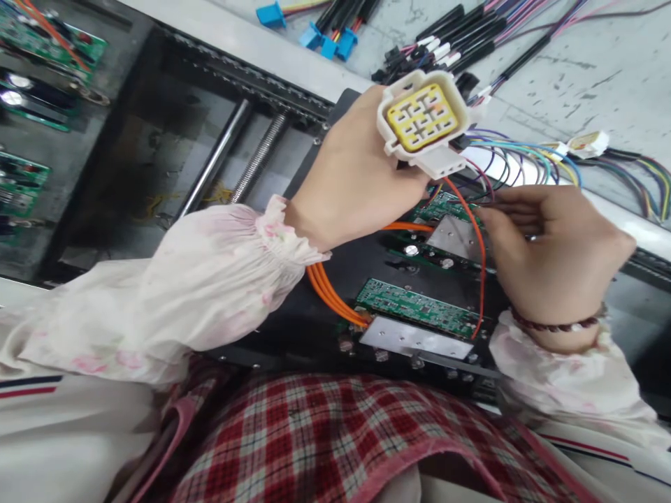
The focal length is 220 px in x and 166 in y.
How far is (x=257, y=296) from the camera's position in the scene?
0.373 feet

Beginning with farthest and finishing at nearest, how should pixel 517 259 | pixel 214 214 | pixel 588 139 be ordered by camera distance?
pixel 588 139
pixel 517 259
pixel 214 214

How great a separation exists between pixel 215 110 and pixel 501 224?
1.211 feet

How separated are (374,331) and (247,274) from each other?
5.85 inches

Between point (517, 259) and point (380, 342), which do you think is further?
point (380, 342)

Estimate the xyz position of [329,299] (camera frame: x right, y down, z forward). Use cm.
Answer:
(-0.5, 5.9, 20.6)

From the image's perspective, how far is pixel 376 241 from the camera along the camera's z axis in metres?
0.216

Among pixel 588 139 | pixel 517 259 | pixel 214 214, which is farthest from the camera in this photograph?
pixel 588 139

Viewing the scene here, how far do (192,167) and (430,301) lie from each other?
371 mm

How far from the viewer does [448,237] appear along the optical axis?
0.187 meters

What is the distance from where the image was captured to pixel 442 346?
0.209 m

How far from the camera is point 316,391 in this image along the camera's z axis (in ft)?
0.555

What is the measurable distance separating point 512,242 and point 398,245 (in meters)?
0.094

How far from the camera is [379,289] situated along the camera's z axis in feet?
0.749

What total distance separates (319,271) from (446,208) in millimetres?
151

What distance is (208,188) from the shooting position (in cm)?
30.1

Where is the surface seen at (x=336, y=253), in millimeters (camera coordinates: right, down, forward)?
(2, 3, 220)

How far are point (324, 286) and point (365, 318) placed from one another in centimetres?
6.1

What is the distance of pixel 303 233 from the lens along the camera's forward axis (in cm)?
11.3

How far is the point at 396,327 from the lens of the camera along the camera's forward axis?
20.5 cm

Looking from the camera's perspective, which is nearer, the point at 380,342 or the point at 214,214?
the point at 214,214

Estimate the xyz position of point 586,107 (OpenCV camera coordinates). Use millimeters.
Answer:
(252, -193, 199)
